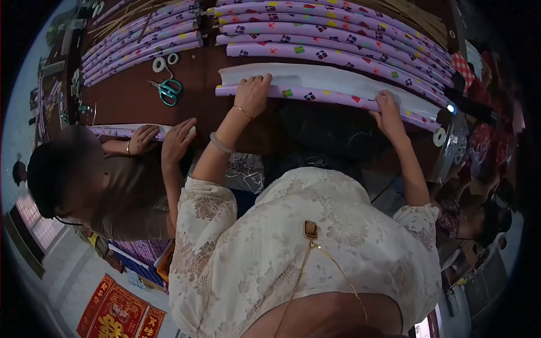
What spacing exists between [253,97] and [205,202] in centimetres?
23.3

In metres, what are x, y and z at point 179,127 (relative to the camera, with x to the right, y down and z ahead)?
(-0.227, -0.117, 0.406)

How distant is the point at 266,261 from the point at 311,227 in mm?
73

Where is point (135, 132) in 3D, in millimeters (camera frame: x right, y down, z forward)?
(-466, -144, 480)

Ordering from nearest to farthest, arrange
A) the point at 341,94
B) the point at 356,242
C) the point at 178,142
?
the point at 356,242, the point at 341,94, the point at 178,142

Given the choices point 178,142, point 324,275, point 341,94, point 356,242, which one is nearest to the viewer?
point 324,275

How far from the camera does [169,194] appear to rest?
17.62 inches

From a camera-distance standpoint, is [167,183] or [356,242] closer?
[356,242]

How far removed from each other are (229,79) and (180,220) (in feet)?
1.180

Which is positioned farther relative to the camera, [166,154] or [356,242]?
[166,154]

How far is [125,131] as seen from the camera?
515 millimetres

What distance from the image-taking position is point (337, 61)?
1.071ft

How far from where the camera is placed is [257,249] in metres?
0.185

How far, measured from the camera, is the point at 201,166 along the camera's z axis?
339mm

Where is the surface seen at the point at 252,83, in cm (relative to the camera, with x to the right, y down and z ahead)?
(-2.9, -19.2, 34.0)

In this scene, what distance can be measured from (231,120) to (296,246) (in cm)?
27.0

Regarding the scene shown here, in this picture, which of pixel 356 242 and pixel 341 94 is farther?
pixel 341 94

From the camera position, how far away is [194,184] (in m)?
0.327

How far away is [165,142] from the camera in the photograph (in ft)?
1.369

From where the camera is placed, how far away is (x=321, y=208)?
22.8 cm

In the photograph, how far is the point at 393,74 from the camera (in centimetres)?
30.3

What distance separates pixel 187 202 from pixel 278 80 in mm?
344

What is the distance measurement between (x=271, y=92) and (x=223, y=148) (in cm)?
17.5
